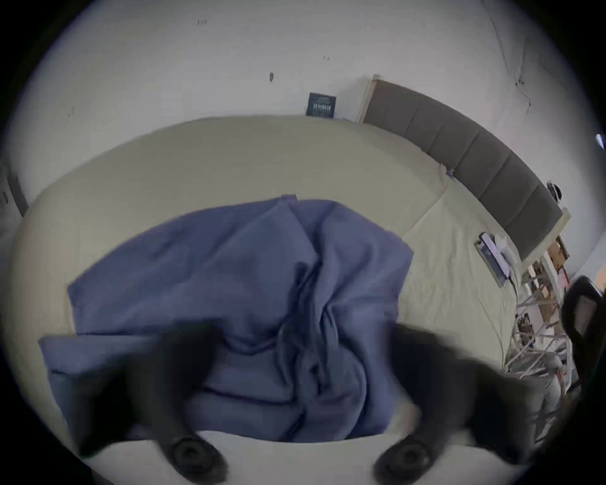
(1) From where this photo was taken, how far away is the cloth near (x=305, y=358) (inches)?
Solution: 3.7 in
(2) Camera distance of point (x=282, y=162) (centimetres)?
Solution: 33.4 cm
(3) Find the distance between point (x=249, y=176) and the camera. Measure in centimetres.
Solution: 28.2 cm
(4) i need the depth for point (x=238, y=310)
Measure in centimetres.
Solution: 11.1 cm
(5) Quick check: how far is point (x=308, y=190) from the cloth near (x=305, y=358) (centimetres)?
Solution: 24.3 cm
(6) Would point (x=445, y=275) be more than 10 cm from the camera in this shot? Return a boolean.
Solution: True
